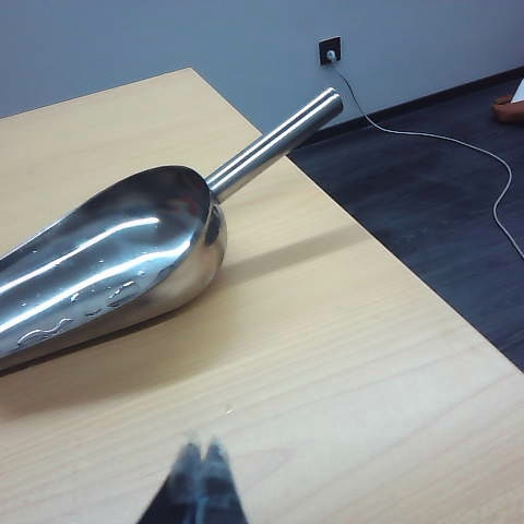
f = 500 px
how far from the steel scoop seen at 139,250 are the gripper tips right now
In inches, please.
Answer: 9.2 in
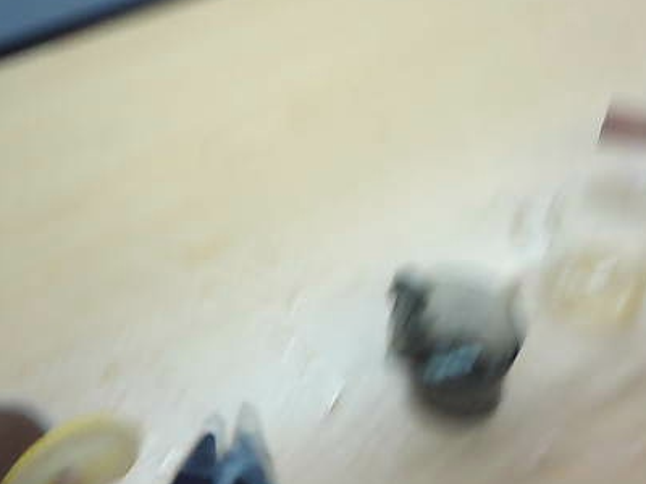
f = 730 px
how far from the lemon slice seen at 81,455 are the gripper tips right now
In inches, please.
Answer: 8.9 in
